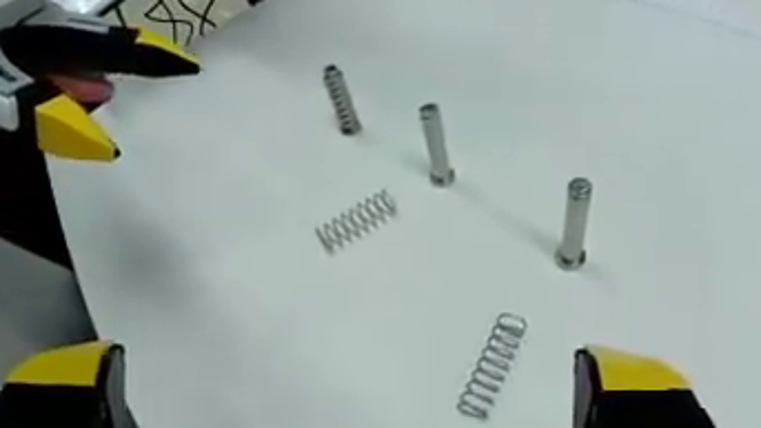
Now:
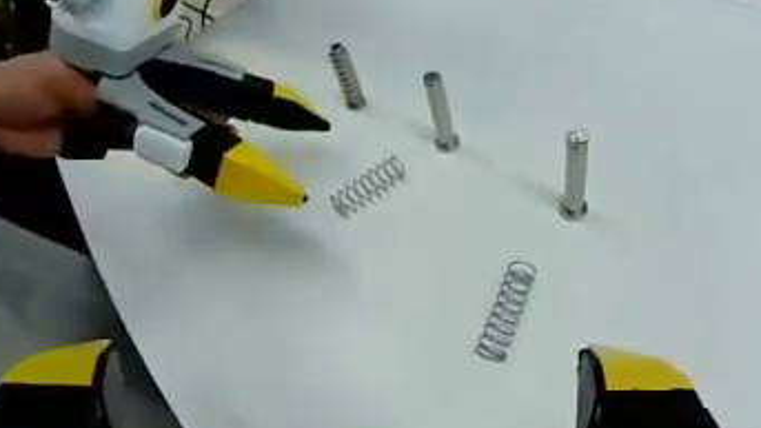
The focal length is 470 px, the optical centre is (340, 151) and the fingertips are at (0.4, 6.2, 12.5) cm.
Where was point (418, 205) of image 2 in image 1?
[408, 242]
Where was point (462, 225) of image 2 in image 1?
[453, 268]
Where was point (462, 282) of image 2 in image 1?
[451, 327]
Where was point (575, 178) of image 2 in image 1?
[575, 227]
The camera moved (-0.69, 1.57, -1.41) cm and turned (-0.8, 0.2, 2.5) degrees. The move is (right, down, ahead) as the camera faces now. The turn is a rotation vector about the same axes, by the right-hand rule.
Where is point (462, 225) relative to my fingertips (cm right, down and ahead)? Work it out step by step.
Same point in image 1: (453, 268)
Lens distortion: too large to triangulate
Depth ≈ 27.1 cm
Right of the camera ≈ 7.3 cm
Down from the camera ≈ 4.4 cm
From the fingertips = (right, down, depth) − fingertips = (7.3, 4.4, 27.1) − (0.4, 6.2, 12.5) = (6.9, -1.8, 14.6) cm
Between the fingers? no
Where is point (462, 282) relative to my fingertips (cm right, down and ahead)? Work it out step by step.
Same point in image 1: (451, 327)
Lens distortion: too large to triangulate
Depth ≈ 24.3 cm
Right of the camera ≈ 6.6 cm
Down from the camera ≈ 7.1 cm
From the fingertips = (right, down, depth) − fingertips = (6.6, 7.1, 24.3) − (0.4, 6.2, 12.5) = (6.2, 0.9, 11.8) cm
Between the fingers? no
